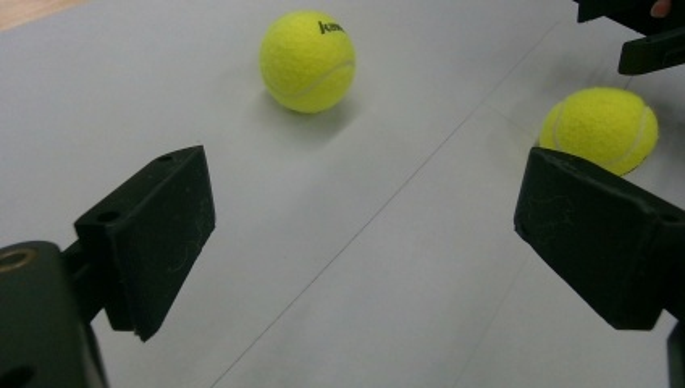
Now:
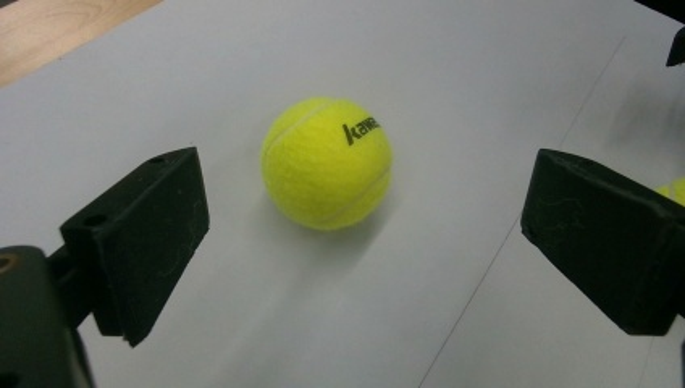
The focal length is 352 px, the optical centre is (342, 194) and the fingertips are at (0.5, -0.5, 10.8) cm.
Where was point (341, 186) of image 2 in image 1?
[315, 61]
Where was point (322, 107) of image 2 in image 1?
[305, 12]
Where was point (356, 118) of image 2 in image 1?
[328, 20]
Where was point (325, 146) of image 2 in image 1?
[305, 32]
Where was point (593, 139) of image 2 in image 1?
[525, 88]
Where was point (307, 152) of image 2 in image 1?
[292, 36]
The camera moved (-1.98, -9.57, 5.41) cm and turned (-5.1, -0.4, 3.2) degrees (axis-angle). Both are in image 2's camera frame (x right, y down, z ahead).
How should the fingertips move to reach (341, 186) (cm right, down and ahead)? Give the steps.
Same point in image 1: (315, 61)
Lens distortion: small
With the camera's turn undone = (315, 61) rotated by (5.1, 0.4, -3.2) degrees = (308, 26)
Disparity in y = 26 - 186 = -160 px
Pixels from centre = 26 - 194 = -168 px
Depth = (focal length × move down - pixels from centre × move ahead) / disparity = (352 × (-9.57) - (-168) × 5.41) / (-160) = (-3368.64 - (-908.88)) / (-160) = -2459.76 / (-160) = 15.4 cm
Right of the camera = (x - centre x) × depth / focal length = (341 - 342) × 15.4 / 352 = 0.0 cm
Down from the camera = (y - centre y) × depth / focal length = (186 - 194) × 15.4 / 352 = -0.4 cm
Offset = (right, down, depth) - fingertips = (0.0, -0.4, 15.4) - (0.5, -0.5, 10.8) = (-0.5, 0.1, 4.6) cm
Would the fingertips close on that exact spot? no
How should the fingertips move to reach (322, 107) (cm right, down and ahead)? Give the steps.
Same point in image 1: (305, 12)
Lens distortion: small
With the camera's turn undone = (305, 12) rotated by (5.1, 0.4, -3.2) degrees = (294, -27)
Disparity in y = -27 - 107 = -134 px
Pixels from centre = -27 - 194 = -221 px
Depth = (focal length × move down - pixels from centre × move ahead) / disparity = (352 × (-9.57) - (-221) × 5.41) / (-134) = (-3368.64 - (-1195.61)) / (-134) = -2173.03 / (-134) = 16.2 cm
Right of the camera = (x - centre x) × depth / focal length = (322 - 342) × 16.2 / 352 = -0.9 cm
Down from the camera = (y - centre y) × depth / focal length = (107 - 194) × 16.2 / 352 = -4.0 cm
Offset = (right, down, depth) - fingertips = (-0.9, -4.0, 16.2) - (0.5, -0.5, 10.8) = (-1.4, -3.5, 5.4) cm
Would the fingertips close on that exact spot? no
